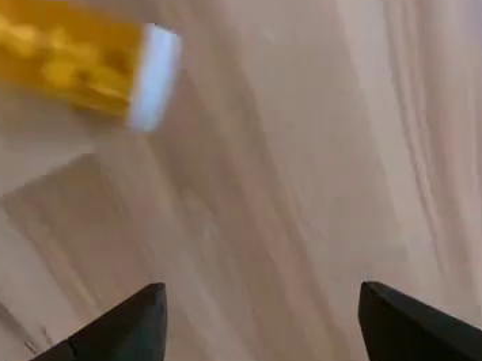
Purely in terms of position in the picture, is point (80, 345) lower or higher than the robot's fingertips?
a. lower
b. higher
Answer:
a.
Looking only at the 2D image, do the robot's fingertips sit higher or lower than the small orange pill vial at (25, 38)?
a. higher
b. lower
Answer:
b.
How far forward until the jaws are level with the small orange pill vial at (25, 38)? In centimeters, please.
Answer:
2.1 cm.
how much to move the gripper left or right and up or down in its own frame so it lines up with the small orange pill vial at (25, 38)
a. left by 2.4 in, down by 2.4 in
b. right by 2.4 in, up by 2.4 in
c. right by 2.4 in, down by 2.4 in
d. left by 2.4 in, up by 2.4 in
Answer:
d.
